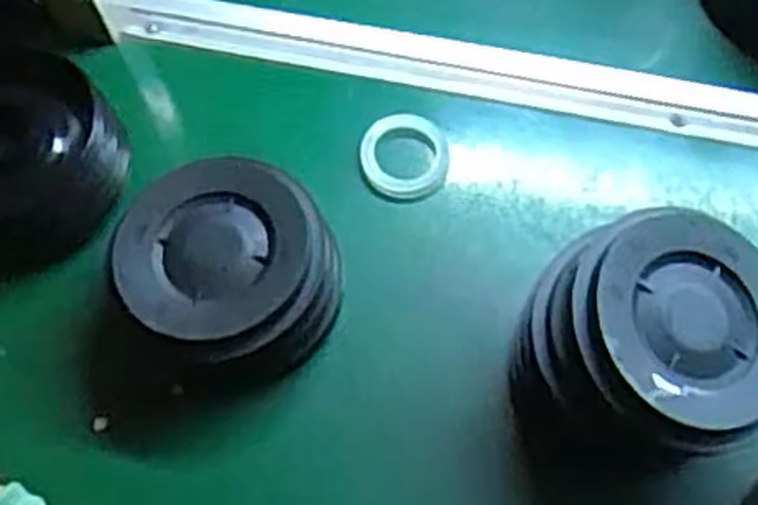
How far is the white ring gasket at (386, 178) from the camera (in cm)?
64.1
